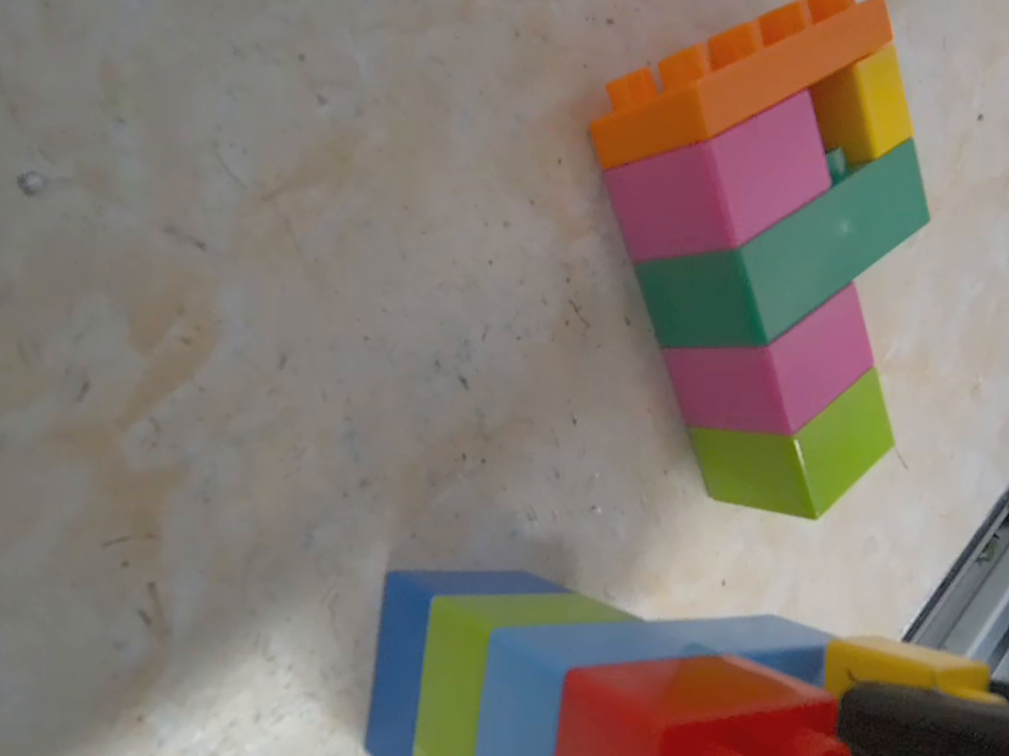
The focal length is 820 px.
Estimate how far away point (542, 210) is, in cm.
15.8
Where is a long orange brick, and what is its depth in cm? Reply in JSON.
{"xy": [795, 45], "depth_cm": 15.2}
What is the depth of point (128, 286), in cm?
11.8
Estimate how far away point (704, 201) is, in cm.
14.9
